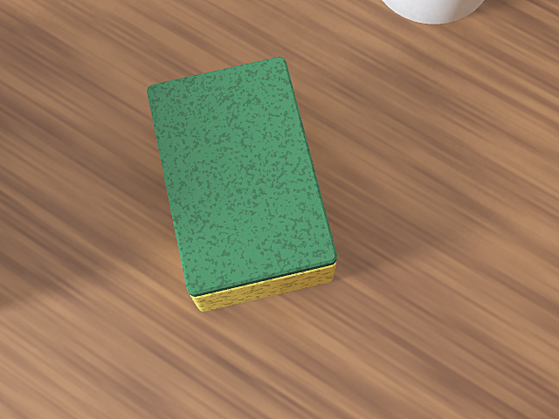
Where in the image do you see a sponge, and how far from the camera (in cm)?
(241, 184), 32.4 cm

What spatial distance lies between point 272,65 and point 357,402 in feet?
0.472

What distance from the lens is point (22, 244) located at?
35.7cm

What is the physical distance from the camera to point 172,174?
1.068 feet

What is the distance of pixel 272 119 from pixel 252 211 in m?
0.040

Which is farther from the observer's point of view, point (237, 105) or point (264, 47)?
point (264, 47)

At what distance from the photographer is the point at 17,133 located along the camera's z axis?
1.226 feet

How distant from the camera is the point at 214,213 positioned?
32.0 cm

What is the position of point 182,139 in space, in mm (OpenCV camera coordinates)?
(-39, -28, 330)

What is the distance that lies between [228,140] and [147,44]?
87mm

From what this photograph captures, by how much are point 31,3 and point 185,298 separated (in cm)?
16.6

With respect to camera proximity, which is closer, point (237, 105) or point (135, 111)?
point (237, 105)

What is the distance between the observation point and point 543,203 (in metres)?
0.357

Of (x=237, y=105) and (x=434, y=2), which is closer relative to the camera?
(x=237, y=105)

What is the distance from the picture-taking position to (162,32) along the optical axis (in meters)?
0.388

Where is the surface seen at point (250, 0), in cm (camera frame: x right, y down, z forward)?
(-1.4, -10.1, 39.2)

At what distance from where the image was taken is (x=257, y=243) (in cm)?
31.6

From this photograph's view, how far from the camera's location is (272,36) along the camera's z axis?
38.6 cm
